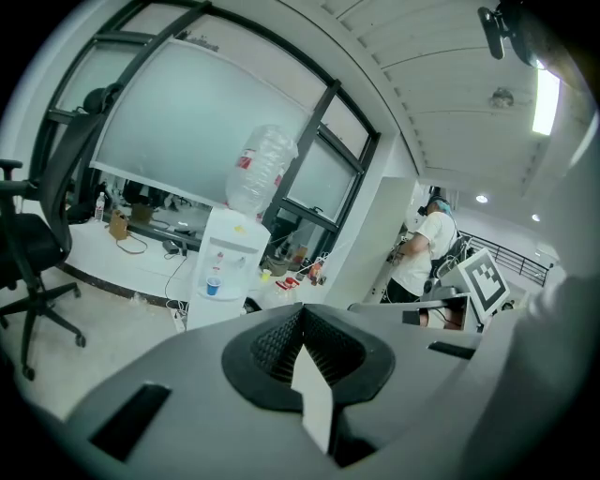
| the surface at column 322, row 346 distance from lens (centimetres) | 8.2 |
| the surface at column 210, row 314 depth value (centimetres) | 66.0 |
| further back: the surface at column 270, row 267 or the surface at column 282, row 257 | surface at column 282, row 257 |
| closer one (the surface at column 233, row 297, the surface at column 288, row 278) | surface at column 233, row 297 |
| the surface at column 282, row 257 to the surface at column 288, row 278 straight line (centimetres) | 74.2 |
